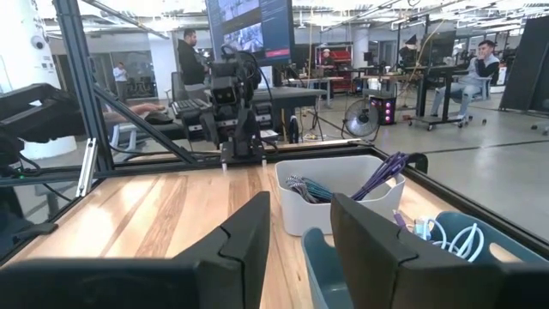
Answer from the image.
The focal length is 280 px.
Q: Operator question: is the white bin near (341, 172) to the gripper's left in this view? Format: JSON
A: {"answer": false}
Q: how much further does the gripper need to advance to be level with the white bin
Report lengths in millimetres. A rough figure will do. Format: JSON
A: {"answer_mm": 392}
